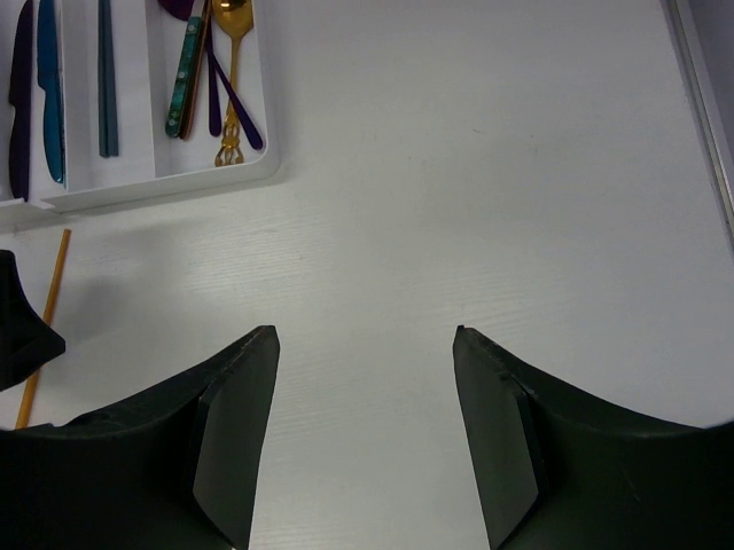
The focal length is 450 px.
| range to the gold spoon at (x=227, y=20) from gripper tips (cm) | 39 |
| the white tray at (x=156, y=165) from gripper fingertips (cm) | 32 |
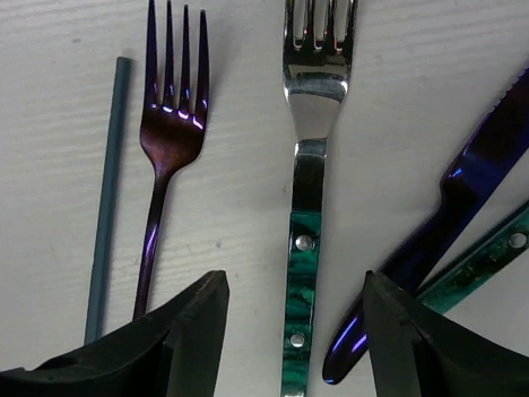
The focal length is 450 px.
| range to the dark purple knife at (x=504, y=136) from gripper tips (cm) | 9 |
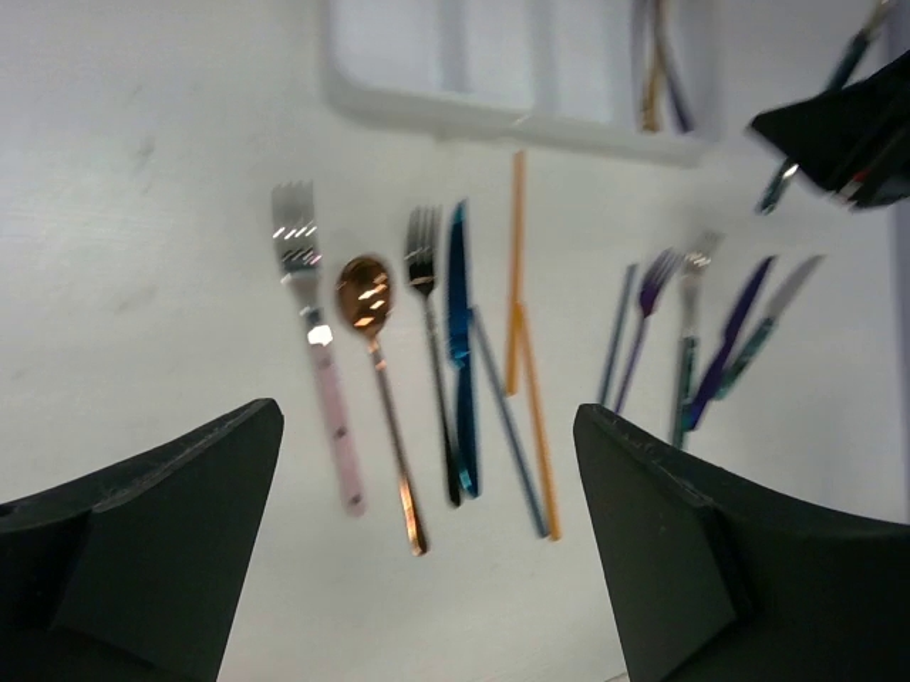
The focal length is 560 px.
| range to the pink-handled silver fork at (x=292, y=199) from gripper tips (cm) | 25 |
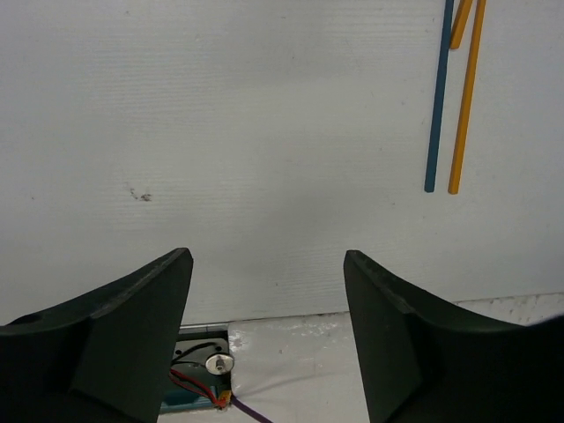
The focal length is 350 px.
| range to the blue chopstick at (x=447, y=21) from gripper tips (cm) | 23 |
